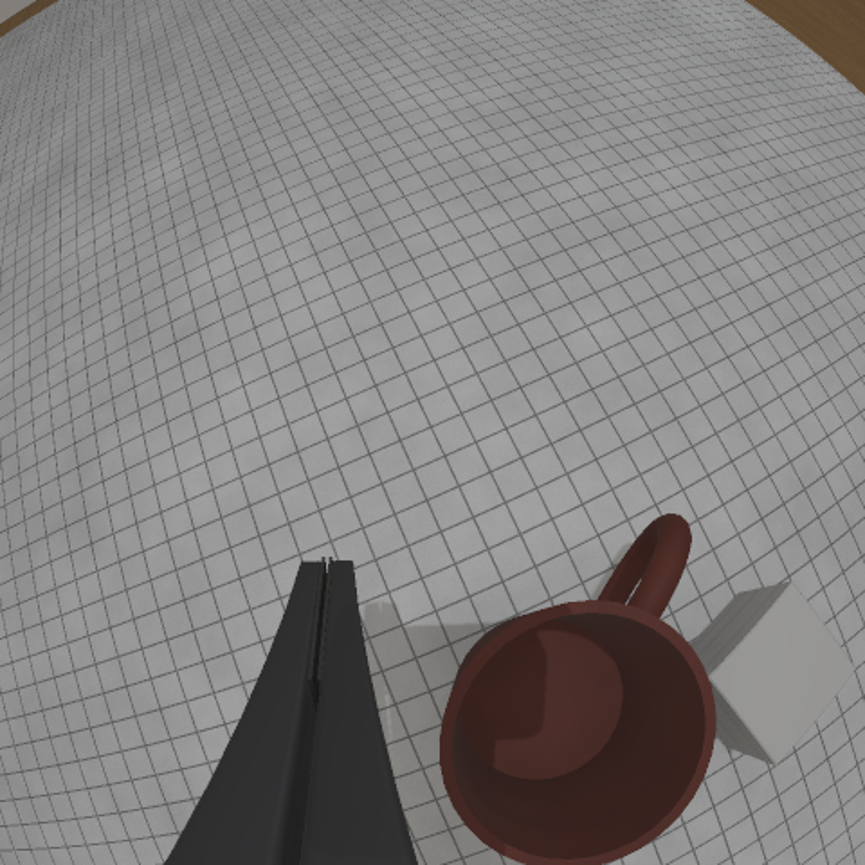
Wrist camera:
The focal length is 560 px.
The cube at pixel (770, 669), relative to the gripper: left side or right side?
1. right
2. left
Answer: 1
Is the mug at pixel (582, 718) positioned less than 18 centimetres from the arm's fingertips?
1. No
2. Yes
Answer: 2
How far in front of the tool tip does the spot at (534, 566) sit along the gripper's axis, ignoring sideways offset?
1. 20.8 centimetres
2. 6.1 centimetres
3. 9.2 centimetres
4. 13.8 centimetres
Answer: 2
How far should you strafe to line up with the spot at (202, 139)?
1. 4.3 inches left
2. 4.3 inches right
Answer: 1
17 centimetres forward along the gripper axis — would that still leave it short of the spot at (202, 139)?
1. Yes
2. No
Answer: 1
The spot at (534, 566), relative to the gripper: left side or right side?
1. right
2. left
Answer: 1
